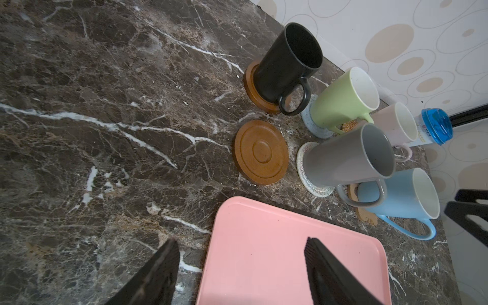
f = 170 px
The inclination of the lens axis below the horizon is 58 deg.
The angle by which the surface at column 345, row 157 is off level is 86 deg.
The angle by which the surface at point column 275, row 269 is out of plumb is 89 deg.
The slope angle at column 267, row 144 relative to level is 6 deg.
